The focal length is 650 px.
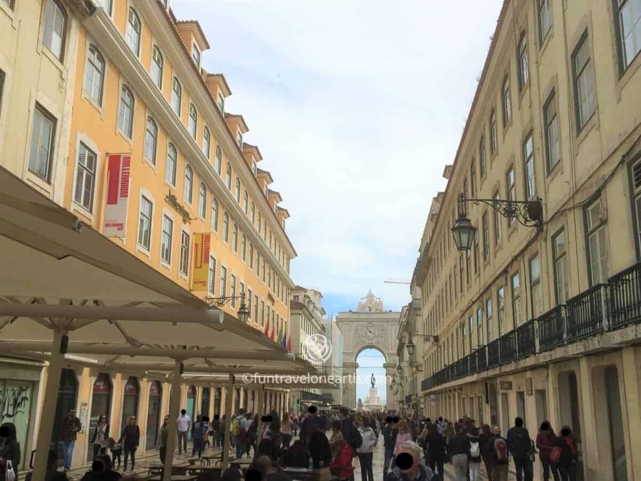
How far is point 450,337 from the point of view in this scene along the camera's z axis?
3653cm

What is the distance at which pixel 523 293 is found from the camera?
57.9 ft

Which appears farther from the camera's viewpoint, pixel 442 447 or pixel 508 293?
pixel 508 293

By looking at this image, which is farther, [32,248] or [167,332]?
[167,332]

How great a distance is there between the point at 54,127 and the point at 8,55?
255 cm

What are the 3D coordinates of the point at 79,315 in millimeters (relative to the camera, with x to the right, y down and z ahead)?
(-2036, 634, 5520)

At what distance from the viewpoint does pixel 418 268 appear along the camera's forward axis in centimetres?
5472

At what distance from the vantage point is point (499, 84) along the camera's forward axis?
21078 millimetres

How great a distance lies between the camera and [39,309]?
559cm

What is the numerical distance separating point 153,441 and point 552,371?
17557 millimetres

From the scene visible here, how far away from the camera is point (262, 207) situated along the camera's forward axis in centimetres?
4447

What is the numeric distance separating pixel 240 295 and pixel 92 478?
108 ft

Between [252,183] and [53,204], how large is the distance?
119 ft

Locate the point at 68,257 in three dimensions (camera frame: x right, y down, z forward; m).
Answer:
(-1.73, 0.12, 4.50)

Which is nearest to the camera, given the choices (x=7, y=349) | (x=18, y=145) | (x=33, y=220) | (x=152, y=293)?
(x=33, y=220)

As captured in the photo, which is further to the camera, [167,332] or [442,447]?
[442,447]

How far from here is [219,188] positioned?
104ft

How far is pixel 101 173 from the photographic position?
18.7 m

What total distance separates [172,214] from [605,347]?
61.1ft

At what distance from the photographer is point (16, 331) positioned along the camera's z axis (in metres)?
9.01

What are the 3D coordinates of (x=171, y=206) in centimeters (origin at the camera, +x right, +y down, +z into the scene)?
(-576, -133, 2520)

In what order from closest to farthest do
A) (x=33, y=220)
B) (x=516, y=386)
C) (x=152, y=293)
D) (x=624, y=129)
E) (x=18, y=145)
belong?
1. (x=33, y=220)
2. (x=152, y=293)
3. (x=624, y=129)
4. (x=18, y=145)
5. (x=516, y=386)

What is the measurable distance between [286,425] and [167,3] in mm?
16154
